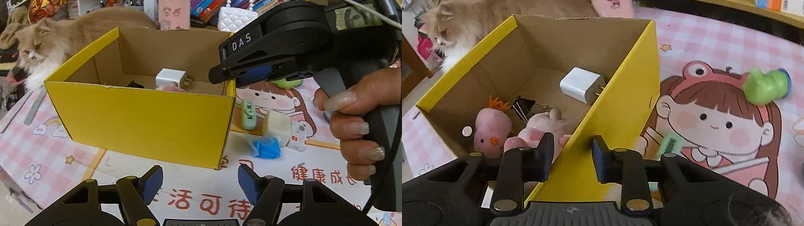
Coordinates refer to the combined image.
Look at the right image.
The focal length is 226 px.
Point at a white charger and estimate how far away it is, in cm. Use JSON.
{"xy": [582, 85], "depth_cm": 27.7}
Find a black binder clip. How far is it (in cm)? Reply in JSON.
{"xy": [523, 107], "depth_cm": 32.8}
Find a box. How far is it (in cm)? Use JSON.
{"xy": [628, 103], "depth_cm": 17.5}
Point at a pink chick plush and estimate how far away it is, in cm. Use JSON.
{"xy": [491, 130], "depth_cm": 25.9}
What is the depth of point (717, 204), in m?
0.049
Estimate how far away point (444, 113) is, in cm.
28.7
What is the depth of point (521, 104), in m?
0.335
